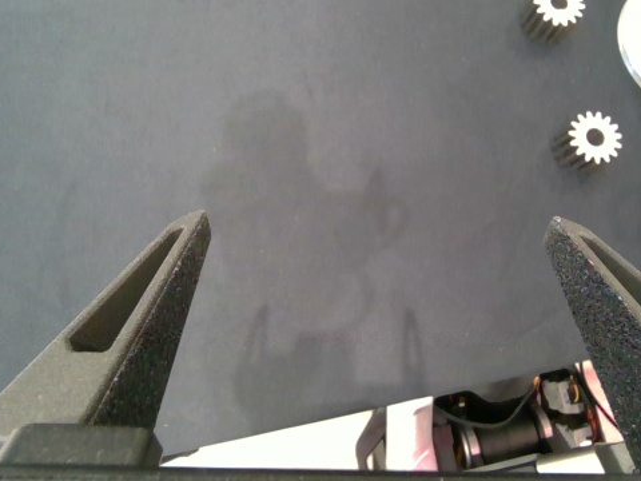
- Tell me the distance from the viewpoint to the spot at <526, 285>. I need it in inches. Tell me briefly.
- Maybe 12.7 inches.
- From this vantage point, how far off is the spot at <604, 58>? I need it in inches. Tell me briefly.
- About 14.0 inches from the camera.
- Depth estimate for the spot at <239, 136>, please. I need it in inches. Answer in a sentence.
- I'd estimate 13.3 inches.
